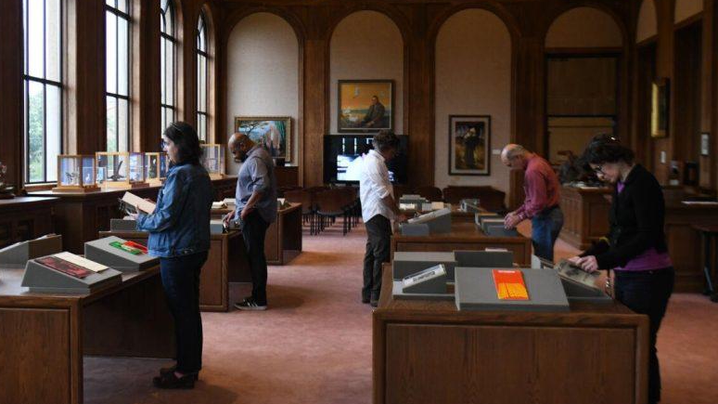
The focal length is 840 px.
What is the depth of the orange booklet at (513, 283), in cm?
368.3
